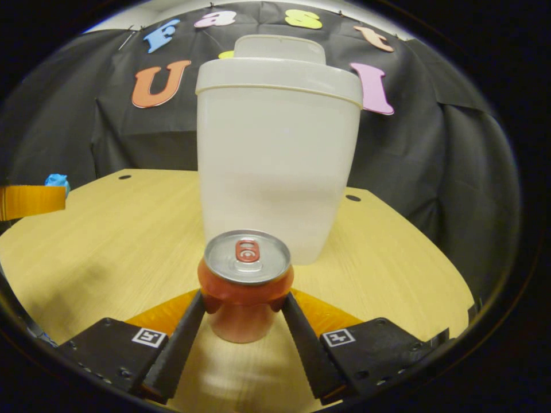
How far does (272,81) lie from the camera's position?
148 mm

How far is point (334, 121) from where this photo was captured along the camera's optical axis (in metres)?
0.171

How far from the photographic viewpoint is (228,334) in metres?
0.114

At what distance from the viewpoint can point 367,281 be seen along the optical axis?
0.768 feet

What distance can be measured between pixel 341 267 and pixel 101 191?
71.4 centimetres

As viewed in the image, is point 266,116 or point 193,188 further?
point 193,188

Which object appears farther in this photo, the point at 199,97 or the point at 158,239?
the point at 158,239

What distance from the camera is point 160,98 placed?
1.829 ft

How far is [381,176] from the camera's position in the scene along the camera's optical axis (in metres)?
0.700

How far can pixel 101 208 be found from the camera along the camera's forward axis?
12.33 inches

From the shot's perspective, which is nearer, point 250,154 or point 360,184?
point 250,154

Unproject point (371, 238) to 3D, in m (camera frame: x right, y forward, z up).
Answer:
(0.210, 0.353, -0.076)

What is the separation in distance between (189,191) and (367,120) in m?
0.719

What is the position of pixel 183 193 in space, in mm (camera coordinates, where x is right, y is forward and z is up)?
(-248, 454, 42)

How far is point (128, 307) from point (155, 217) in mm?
241

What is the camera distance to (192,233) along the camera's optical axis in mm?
293

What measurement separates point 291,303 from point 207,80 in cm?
25.4
